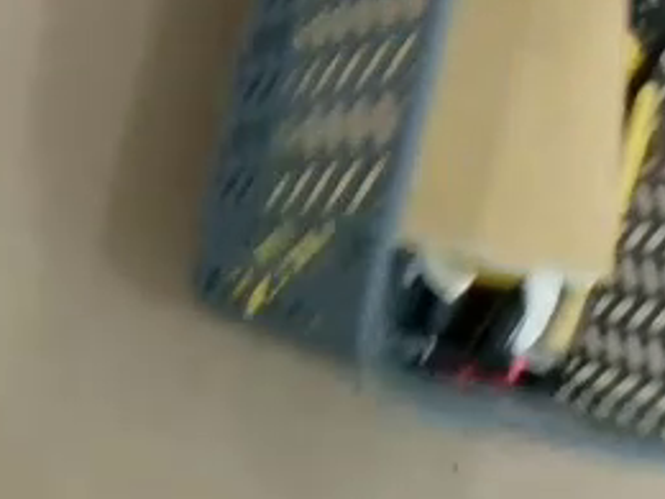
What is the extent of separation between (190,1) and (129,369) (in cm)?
15.5

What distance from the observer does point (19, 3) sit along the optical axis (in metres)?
0.370

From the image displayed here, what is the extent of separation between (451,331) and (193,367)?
107 millimetres

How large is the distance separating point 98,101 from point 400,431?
0.607ft

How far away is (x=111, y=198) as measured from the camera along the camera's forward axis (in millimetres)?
372

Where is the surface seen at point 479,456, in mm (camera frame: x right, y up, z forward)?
(63, -86, 381)

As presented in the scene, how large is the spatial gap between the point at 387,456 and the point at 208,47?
0.607 ft

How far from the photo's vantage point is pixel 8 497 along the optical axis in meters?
0.368

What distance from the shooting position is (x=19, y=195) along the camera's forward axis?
36.9 centimetres

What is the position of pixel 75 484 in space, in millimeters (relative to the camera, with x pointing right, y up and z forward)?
(-108, -98, 370)

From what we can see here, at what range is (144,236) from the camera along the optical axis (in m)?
0.373

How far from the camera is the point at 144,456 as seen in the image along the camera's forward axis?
0.372m

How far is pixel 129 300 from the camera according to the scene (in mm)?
372

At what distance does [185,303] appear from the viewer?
37.3cm

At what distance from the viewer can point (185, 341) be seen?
0.373 m

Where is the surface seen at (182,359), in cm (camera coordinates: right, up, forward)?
(-6.1, -4.5, 37.3)
